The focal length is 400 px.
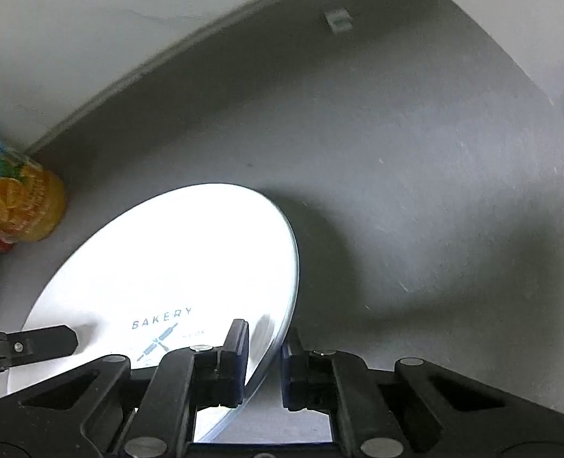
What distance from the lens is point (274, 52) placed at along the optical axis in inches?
13.43

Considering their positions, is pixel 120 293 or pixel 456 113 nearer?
pixel 120 293

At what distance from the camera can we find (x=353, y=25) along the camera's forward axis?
0.320 metres

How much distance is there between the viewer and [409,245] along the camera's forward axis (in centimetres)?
22.5

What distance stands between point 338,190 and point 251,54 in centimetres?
16.8

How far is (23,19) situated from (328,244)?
1.018ft

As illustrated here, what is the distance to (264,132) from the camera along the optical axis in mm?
305

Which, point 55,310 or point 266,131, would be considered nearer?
point 55,310

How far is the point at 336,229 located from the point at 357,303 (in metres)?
0.050

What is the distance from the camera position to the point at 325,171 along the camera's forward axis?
0.268m

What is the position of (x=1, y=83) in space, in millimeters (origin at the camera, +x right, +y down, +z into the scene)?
(-265, -140, 295)

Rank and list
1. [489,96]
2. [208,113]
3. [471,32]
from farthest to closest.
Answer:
[208,113]
[471,32]
[489,96]

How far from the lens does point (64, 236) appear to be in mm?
357

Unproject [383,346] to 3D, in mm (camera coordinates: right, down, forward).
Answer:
(55, 63, 207)

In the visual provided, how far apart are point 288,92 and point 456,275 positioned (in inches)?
7.72

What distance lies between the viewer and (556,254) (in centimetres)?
18.7

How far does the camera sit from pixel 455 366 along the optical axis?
7.34 inches

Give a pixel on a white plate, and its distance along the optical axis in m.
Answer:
(173, 257), 0.195 m
